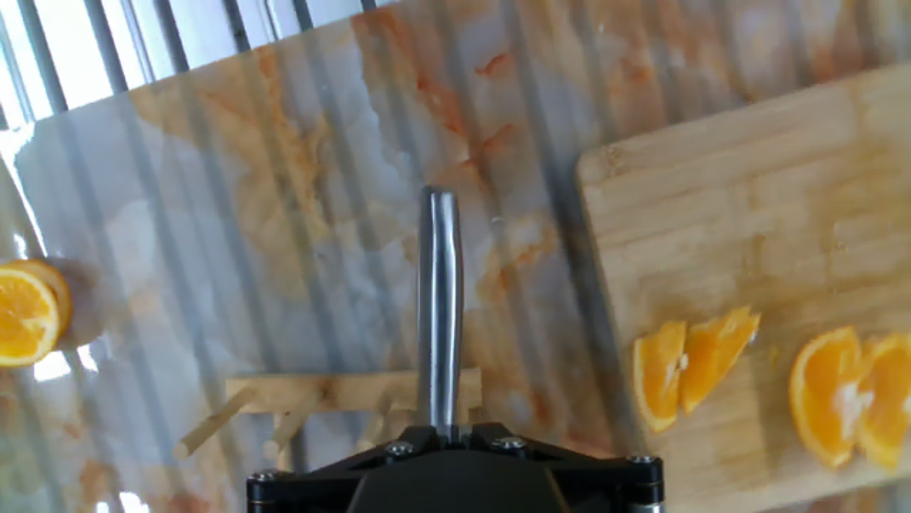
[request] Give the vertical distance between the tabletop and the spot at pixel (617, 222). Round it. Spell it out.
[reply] Two centimetres.
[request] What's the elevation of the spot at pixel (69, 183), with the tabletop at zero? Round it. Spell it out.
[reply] Zero centimetres.
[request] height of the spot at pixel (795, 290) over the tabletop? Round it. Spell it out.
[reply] Two centimetres.
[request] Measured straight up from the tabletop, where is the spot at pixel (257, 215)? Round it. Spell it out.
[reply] Zero centimetres.
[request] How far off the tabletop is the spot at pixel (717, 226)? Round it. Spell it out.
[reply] Two centimetres.
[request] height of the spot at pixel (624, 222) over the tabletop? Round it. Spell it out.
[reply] Two centimetres.
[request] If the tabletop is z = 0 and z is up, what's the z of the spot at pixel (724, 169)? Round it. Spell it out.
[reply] Two centimetres.
